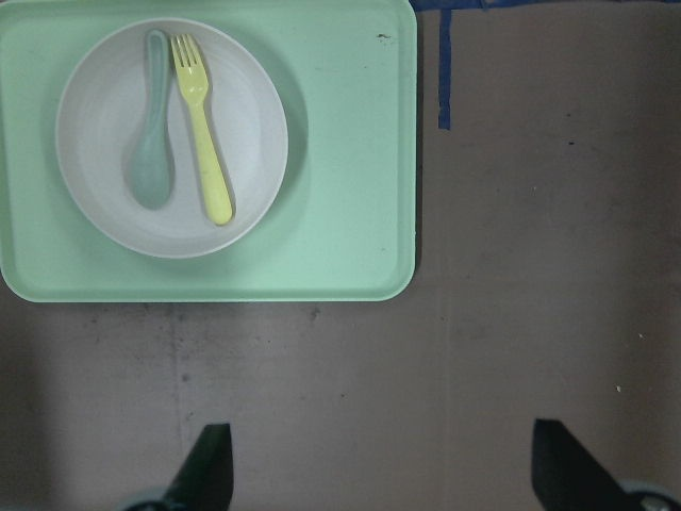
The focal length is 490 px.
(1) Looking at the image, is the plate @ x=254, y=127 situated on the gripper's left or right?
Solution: Left, judging by the image.
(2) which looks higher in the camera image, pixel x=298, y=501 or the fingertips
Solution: In the camera image, the fingertips appear higher than pixel x=298, y=501.
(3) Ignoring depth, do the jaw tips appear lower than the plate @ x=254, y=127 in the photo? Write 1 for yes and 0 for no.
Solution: 1.
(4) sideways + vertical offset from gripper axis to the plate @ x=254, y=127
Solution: Move the gripper 9.1 centimeters left and 14.2 centimeters up.
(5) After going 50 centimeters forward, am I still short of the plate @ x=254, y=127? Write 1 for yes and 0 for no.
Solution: 0
